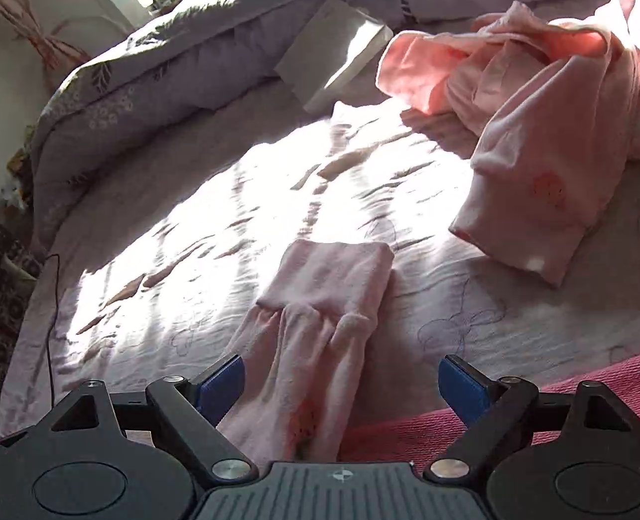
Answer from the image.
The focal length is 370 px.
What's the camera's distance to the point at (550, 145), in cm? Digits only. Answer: 16.0
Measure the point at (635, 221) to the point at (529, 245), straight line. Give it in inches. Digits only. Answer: 2.9
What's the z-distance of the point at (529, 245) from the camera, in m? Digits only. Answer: 0.170
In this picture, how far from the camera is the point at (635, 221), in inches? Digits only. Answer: 6.1
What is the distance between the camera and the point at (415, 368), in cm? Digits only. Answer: 18.1
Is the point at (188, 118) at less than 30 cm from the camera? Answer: nope
